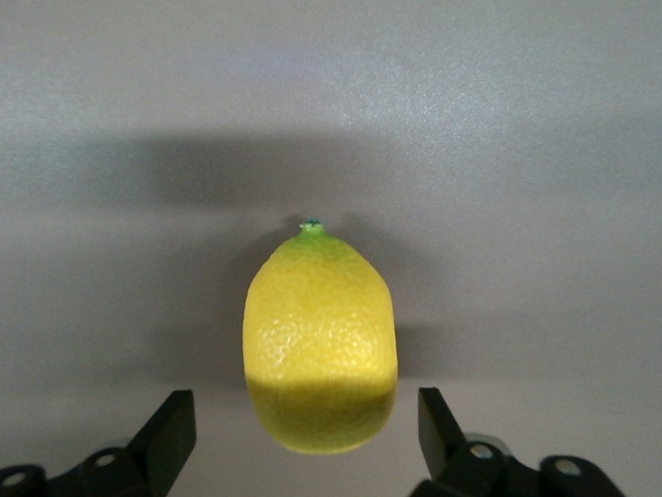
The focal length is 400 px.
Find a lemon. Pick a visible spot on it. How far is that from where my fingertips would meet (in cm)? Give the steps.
Where the fingertips would meet: pixel (307, 396), depth ≈ 16.4 cm
Lemon: pixel (321, 357), depth ≈ 12.6 cm
Forward = object depth - fingertip depth = 12.6 - 16.4 = -3.8 cm
Right of the fingertips ≈ 0.7 cm
Down from the fingertips ≈ -2.6 cm
Total distance = √(forward² + right² + down²) = √((-3.8)² + 0.7² + (-2.6)²) = 4.7 cm
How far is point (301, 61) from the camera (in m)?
0.160
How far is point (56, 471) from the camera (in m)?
0.212
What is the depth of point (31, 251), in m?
0.181
